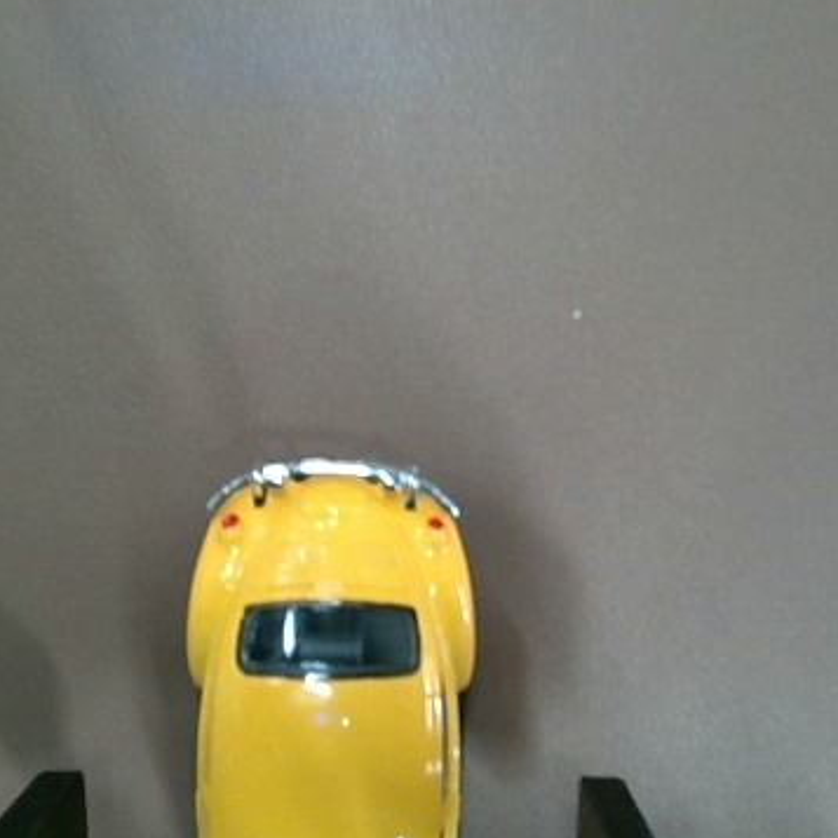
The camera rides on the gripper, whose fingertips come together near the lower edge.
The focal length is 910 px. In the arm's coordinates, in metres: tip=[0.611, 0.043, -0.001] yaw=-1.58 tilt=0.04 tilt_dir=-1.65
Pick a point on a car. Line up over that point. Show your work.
Car: at (327, 778)
Going straight down, the gripper lands at: (340, 803)
Gap right in the picture ≈ -0.001 m
Gap up in the picture ≈ 0.019 m
Picture right, in the arm's axes = (cos(yaw), sin(yaw)) = (cos(-1.58), sin(-1.58)) = (-0.009, -1.000)
Picture up, in the arm's axes = (-sin(yaw), cos(yaw)) = (1.000, -0.009)
Move = gap right × picture right + gap up × picture up = -0.001 × (-0.009, -1.000) + 0.019 × (1.000, -0.009) = (0.019, 0.001) m
Goal = tip + move = (0.611, 0.043) + (0.019, 0.001) = (0.630, 0.044) m
Length of the move = √(0.019² + 0.001²) = 0.019 m
Lined up already (within 0.02 m)? 0.019 < 0.02, so yes
